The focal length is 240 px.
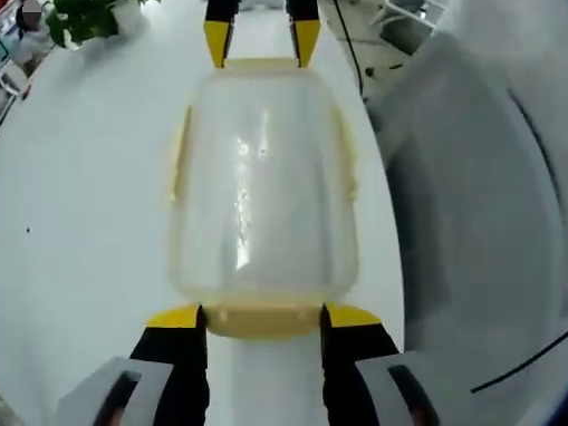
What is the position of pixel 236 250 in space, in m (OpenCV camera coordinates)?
(-0.040, 0.032, 0.194)

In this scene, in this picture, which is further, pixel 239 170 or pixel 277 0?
pixel 277 0

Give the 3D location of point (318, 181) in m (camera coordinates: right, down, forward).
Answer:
(0.032, -0.029, 0.213)

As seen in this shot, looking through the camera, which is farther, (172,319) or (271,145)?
(271,145)

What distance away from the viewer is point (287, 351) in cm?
21.5

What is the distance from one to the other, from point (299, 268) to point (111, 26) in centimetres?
70.4

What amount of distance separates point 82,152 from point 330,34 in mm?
540

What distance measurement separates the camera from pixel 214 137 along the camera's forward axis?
8.40 inches

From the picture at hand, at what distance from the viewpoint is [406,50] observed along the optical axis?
2.773ft

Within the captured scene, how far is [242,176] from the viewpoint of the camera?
0.682ft

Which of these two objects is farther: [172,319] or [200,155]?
[200,155]

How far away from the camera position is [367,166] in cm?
28.5

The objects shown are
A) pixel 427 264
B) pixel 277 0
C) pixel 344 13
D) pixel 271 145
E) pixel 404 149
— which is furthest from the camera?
pixel 344 13

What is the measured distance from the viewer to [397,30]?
820 millimetres

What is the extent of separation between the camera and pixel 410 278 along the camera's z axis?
0.843 ft

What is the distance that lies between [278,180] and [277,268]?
76 millimetres

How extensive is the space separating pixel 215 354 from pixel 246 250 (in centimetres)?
12.6

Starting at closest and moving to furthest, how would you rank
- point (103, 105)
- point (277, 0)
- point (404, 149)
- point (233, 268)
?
1. point (233, 268)
2. point (404, 149)
3. point (103, 105)
4. point (277, 0)

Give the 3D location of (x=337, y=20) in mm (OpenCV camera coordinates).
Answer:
(533, -1686, 1555)

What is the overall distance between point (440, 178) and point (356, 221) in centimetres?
11.8

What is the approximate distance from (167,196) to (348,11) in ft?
8.403

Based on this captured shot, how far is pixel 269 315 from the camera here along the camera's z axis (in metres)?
0.116

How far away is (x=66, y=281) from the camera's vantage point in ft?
0.716
